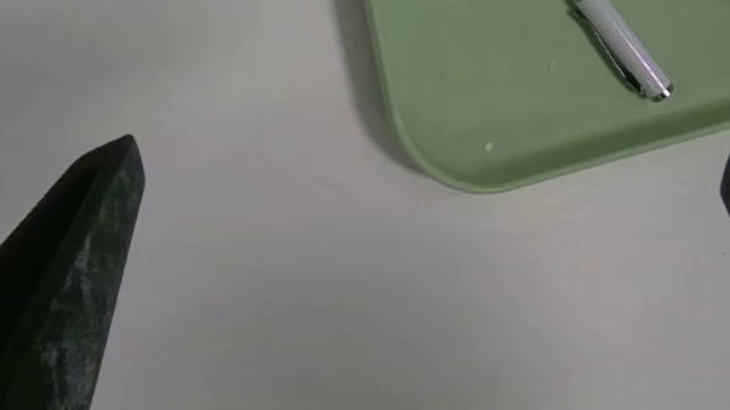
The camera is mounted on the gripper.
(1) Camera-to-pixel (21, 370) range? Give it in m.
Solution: 0.078
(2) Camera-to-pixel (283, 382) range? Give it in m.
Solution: 0.260
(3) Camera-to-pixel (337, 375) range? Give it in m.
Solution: 0.264
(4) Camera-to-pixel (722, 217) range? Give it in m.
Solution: 0.296
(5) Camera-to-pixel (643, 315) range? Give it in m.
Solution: 0.294
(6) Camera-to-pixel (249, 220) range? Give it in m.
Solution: 0.247
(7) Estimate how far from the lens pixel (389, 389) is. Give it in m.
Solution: 0.271
